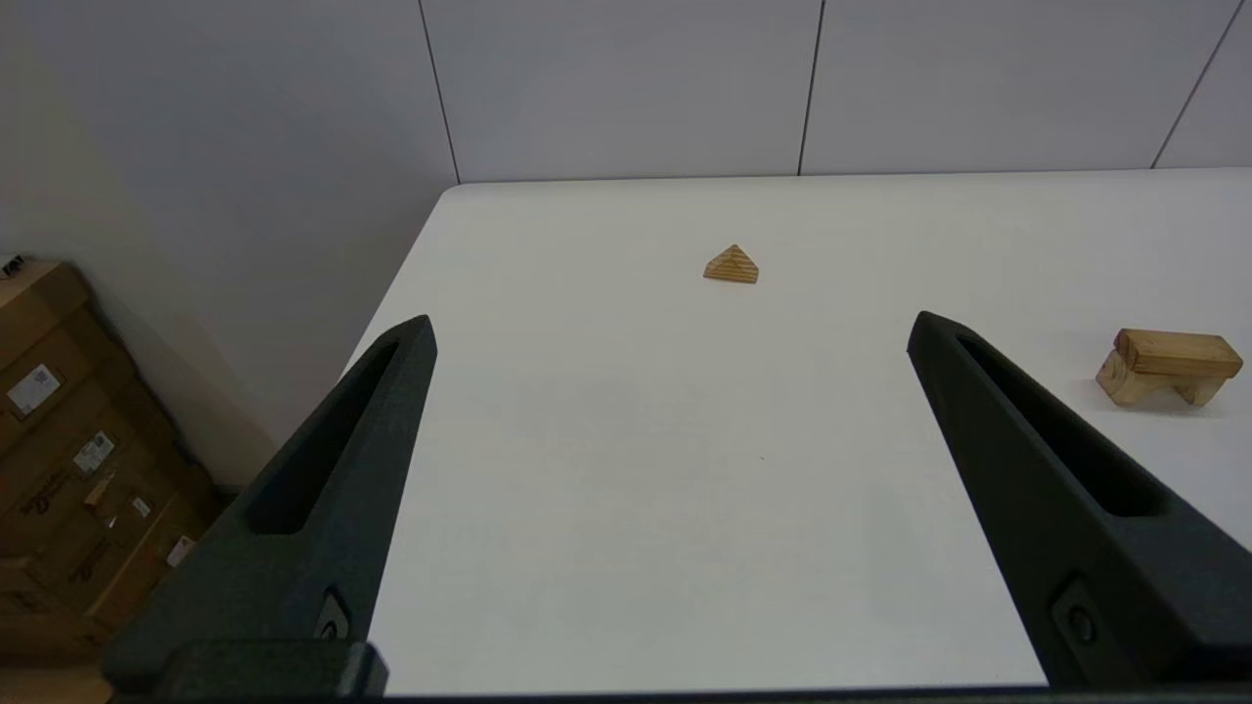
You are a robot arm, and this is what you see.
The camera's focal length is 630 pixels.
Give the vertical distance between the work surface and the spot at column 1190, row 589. Its height is 25.9 centimetres.
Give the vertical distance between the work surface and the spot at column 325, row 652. Its height is 26.4 centimetres.
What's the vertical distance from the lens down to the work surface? It's 32.2 centimetres up.
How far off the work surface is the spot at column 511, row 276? Its height is 0.0 centimetres.
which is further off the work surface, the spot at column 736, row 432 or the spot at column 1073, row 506 It's the spot at column 1073, row 506.
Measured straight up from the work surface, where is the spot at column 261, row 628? Its height is 26.2 centimetres.
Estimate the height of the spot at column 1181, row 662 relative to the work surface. Its height is 25.7 centimetres.
